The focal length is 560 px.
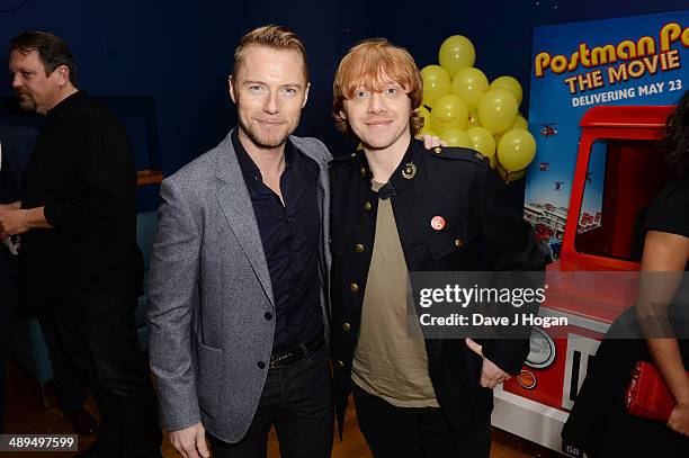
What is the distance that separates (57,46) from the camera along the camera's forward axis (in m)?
2.34

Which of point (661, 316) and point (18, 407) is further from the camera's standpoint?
point (18, 407)

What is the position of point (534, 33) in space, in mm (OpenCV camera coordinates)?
(1031, -1065, 3041)

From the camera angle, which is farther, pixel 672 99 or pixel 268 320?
pixel 672 99

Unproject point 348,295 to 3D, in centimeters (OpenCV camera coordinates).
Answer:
(1, 17, 144)

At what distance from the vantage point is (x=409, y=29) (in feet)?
12.3

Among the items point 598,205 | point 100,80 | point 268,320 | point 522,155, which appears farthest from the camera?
point 100,80

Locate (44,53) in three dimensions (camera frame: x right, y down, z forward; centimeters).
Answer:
(-123, -72, 229)

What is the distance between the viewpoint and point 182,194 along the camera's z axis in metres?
1.26

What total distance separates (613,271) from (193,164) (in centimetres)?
169

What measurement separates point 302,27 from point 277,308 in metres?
2.93

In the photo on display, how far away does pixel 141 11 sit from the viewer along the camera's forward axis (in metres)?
3.80

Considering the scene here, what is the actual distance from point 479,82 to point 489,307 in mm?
1720

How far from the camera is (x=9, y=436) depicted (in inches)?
106

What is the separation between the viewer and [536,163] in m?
3.12

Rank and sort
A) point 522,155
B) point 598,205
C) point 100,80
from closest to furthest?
1. point 598,205
2. point 522,155
3. point 100,80

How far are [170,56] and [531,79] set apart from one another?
8.19ft

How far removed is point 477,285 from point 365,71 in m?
0.62

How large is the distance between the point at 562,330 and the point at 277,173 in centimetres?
136

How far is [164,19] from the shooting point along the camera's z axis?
394 cm

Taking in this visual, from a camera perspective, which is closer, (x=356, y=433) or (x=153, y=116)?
(x=356, y=433)

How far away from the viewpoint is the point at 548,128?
3049mm

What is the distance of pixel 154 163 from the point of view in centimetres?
414
